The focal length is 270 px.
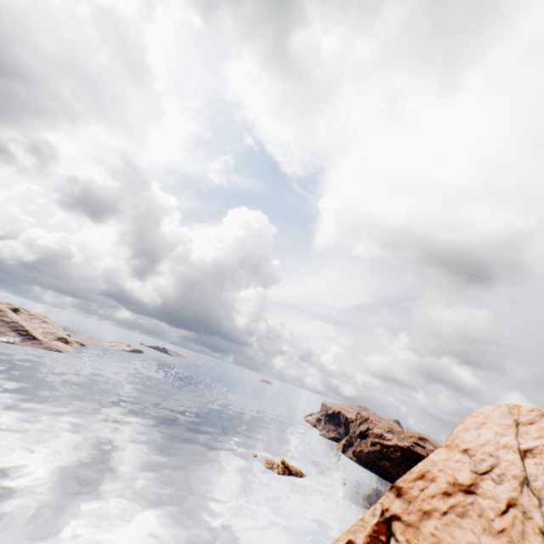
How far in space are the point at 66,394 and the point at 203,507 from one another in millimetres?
49215

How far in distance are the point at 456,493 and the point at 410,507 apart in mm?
6759

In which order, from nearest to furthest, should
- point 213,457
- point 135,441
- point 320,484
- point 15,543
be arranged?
point 15,543
point 135,441
point 213,457
point 320,484

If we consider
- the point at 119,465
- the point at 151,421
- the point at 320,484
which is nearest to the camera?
the point at 119,465

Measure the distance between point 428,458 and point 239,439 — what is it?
167ft

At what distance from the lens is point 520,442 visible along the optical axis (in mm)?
35312

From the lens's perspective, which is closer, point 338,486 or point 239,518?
point 239,518

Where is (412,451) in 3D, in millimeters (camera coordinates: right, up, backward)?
(40050, -51181, -77438)

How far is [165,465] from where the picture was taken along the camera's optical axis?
48719mm

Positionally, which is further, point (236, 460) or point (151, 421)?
point (151, 421)

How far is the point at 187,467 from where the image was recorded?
165 ft

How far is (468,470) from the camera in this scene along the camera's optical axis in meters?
37.5

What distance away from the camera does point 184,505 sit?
128ft

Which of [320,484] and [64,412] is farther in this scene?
[320,484]

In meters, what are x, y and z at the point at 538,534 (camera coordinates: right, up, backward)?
(27.22, -26.78, -27.78)

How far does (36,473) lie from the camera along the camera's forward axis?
35750 millimetres

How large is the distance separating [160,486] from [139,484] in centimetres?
308

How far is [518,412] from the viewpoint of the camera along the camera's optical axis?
39.0 metres

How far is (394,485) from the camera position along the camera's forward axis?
4225cm

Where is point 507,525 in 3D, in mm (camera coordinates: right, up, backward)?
(26205, -28290, -30328)

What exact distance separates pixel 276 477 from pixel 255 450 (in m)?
13.6

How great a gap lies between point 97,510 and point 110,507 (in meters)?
1.65

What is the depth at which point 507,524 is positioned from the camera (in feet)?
99.9
